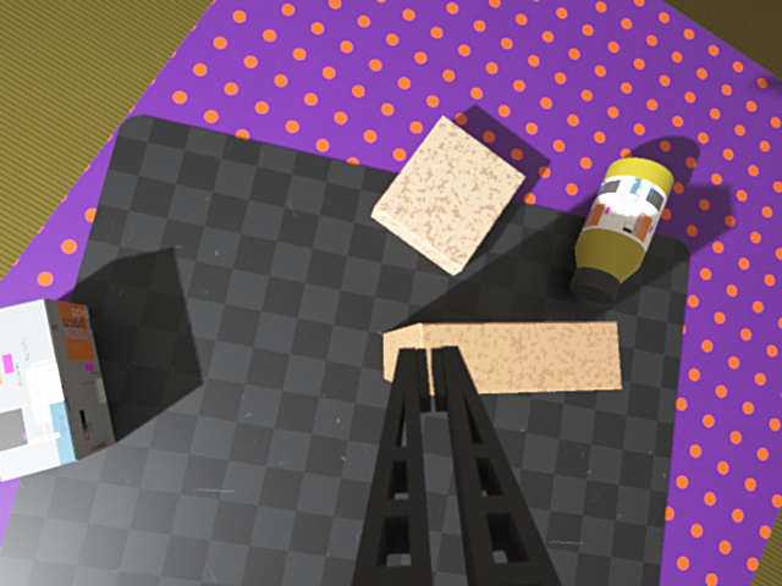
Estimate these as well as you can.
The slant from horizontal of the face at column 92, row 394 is 90°.
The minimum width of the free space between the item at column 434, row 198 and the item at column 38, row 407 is 19.4 centimeters.
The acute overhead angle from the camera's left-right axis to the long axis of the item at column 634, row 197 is 64°.
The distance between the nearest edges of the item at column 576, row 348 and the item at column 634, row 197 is 5.0 centimeters.
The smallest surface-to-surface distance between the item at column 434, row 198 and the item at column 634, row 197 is 5.4 centimeters.
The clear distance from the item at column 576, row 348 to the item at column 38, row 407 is 17.3 centimeters.
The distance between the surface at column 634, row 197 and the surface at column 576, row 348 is 16.4 centimeters.
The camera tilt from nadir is 10°.
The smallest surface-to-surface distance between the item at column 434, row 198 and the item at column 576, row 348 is 4.1 centimeters.
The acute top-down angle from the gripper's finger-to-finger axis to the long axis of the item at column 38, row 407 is 78°.
